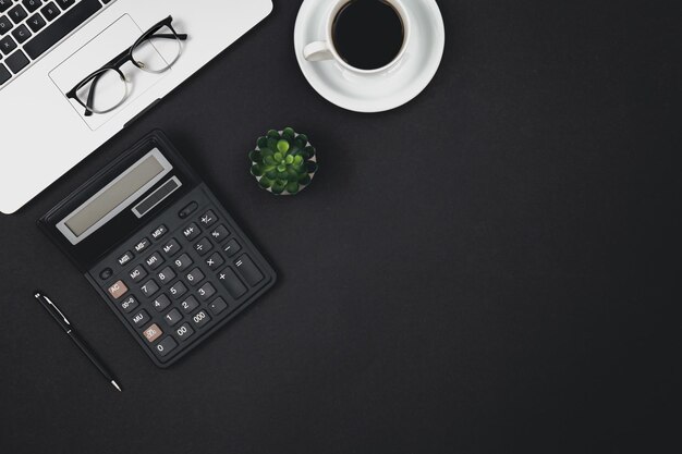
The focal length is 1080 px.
camera depth of the black pen:
1158 millimeters.
depth reading for the eyeglass frame:
1125 millimeters.
the laptop trackpad z distance from camera:
1132 millimeters.
range the black pen at (75, 336) to the calculator display screen at (114, 196):
162 millimeters.
the eyeglasses camera depth:
1132 millimeters.
the black calculator depth estimate:
1134 millimeters.
